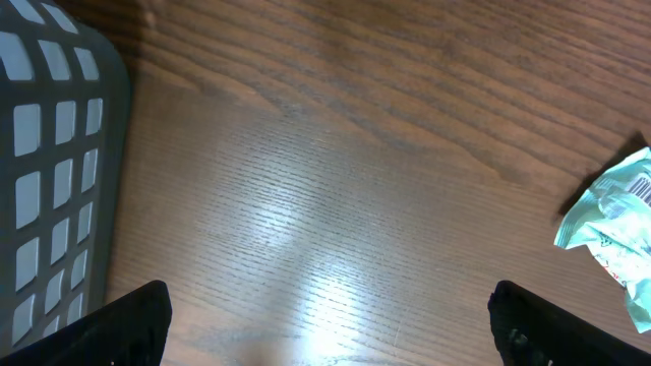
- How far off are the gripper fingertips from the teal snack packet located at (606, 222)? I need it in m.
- About 0.249 m.
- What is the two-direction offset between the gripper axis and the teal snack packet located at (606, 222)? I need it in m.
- Right by 0.203 m and down by 0.057 m.
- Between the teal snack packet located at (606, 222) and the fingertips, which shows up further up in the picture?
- The teal snack packet located at (606, 222).
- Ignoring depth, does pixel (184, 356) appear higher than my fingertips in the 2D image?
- No.
